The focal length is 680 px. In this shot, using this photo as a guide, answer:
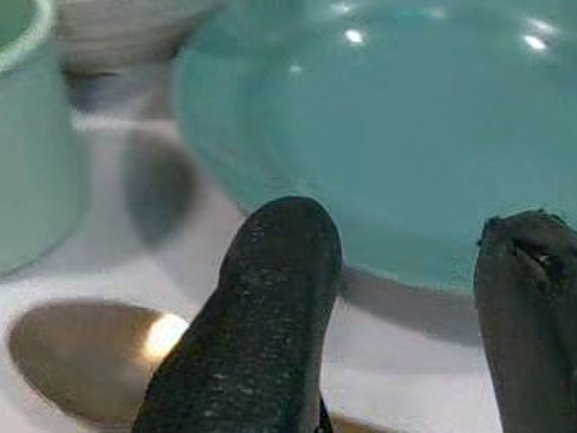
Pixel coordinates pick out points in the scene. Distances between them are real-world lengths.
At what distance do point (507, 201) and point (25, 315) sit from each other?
17.6 cm

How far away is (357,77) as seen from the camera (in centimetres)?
31.9

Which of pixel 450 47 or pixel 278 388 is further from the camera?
pixel 450 47

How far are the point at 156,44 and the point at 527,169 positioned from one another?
171 millimetres

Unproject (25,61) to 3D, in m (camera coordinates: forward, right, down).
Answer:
(0.208, -0.078, -0.047)

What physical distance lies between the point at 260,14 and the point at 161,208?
0.368 ft

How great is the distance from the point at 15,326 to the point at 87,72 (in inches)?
5.62

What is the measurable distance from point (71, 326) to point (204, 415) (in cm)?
17.5

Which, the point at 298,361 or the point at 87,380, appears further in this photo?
the point at 87,380

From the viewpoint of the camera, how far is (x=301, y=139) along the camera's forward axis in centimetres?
28.8

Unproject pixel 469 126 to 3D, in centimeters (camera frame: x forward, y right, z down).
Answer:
(29.5, 8.0, -4.0)

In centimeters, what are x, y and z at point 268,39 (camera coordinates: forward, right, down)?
(31.9, -1.0, -8.3)

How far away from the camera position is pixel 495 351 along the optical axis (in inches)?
3.60

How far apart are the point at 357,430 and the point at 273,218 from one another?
0.13 meters

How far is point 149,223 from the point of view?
264 millimetres

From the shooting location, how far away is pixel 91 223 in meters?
0.27

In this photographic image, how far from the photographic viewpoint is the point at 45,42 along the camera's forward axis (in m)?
0.22

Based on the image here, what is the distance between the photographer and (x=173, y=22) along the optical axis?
29.4 cm

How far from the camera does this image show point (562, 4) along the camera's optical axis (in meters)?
0.33

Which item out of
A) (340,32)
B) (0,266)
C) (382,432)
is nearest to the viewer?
(382,432)

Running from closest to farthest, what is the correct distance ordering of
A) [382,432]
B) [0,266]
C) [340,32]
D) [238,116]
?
[382,432] < [0,266] < [238,116] < [340,32]

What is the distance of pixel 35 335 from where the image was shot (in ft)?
0.73

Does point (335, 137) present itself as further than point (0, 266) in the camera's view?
Yes
